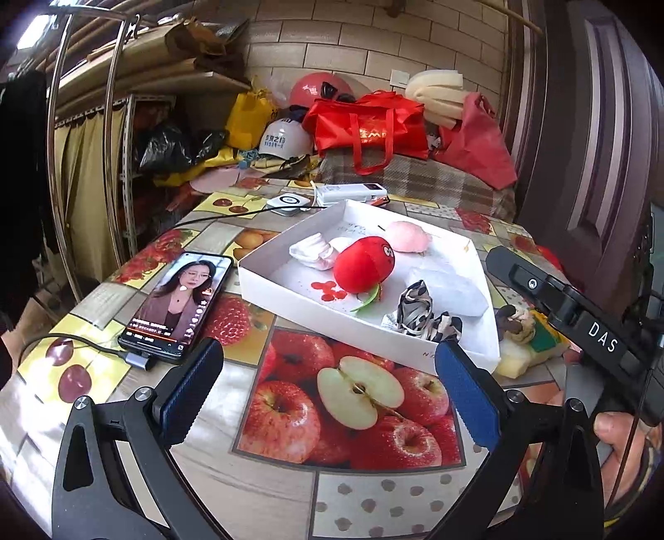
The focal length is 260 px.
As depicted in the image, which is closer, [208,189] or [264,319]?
[264,319]

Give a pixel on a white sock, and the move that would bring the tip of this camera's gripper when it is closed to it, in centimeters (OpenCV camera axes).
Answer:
(311, 251), offset (-2.0, -5.9, 17.2)

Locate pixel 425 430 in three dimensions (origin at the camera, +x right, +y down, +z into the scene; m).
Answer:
(0.071, 0.117, 0.152)

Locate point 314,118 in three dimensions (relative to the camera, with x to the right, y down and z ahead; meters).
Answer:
(-0.046, -0.506, 0.733)

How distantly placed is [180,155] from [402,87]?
968 mm

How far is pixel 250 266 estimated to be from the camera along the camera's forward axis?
0.823ft

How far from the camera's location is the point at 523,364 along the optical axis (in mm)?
185

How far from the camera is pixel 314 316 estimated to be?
21.3cm

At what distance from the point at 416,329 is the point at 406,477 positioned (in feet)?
0.403

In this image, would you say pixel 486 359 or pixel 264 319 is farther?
pixel 264 319

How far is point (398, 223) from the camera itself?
1.299 feet

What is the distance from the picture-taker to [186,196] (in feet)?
2.746

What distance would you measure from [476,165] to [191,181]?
1.059m

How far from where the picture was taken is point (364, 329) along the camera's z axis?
0.196 metres

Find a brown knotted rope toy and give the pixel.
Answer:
[516,320]

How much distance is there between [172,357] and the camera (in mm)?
164

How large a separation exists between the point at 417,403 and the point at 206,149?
998mm

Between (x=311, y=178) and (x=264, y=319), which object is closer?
(x=264, y=319)

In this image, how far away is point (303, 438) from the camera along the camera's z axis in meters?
0.142

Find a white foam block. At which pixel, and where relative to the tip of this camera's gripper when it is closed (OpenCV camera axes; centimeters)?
(450, 291), offset (12.5, -1.5, 11.1)

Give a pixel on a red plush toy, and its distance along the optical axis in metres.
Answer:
[362, 264], 0.240 metres

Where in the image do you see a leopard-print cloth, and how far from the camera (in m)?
(418, 309), 0.205 m

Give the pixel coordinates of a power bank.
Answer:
(353, 193)
